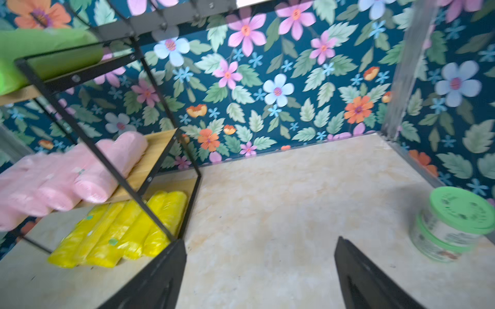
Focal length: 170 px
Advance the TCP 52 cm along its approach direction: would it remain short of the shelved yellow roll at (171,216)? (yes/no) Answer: No
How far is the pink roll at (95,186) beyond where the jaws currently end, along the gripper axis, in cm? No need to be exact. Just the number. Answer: 15
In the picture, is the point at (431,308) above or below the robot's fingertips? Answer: Below
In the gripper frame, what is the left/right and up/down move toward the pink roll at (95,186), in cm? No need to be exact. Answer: 25 to the left; 8 down
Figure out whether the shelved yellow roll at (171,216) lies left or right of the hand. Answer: left
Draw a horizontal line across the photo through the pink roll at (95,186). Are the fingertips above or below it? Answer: Below
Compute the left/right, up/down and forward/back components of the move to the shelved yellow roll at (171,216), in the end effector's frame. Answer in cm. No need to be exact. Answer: 20 to the left; 22 down; 23 forward
